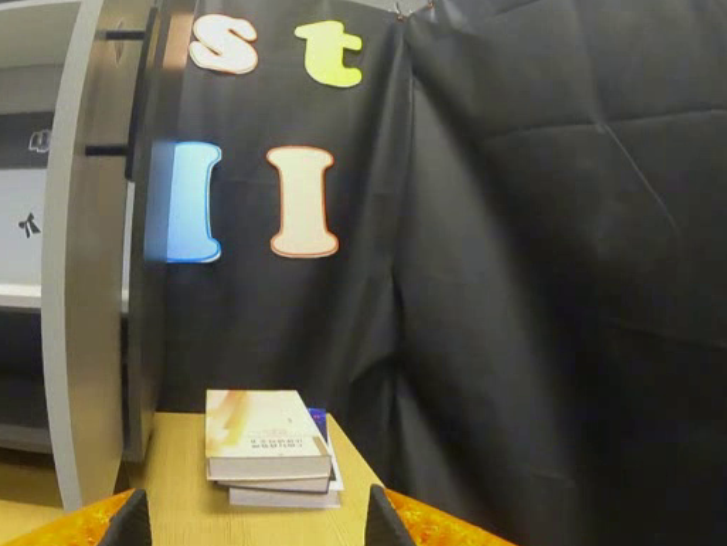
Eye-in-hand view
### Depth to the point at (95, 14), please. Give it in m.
approx. 0.204 metres

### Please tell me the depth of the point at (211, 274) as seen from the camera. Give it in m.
approx. 0.925 metres

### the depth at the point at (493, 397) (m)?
approx. 0.890 metres

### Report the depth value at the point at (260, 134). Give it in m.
approx. 1.000 metres

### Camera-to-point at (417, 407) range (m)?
approx. 1.053 metres

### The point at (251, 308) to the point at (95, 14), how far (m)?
approx. 0.826 metres

